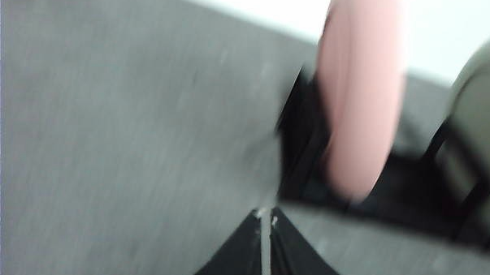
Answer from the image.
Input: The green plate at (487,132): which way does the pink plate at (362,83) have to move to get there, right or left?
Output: right
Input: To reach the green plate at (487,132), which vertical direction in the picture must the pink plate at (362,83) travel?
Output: down
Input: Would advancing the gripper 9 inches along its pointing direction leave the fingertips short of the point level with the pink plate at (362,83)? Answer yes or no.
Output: no
